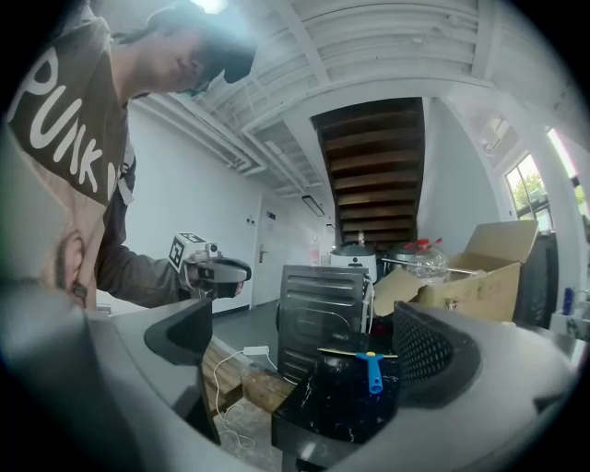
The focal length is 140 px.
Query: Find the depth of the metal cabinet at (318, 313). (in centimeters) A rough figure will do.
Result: 73 centimeters
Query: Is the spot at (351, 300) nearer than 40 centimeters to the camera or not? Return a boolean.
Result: false
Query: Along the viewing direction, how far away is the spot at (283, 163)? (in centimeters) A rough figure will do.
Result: 200 centimeters
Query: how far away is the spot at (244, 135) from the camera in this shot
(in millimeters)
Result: 1525 millimeters
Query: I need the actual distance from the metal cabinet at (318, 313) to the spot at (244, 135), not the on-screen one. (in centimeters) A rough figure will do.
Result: 209 centimeters
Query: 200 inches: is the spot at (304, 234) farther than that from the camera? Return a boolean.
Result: false
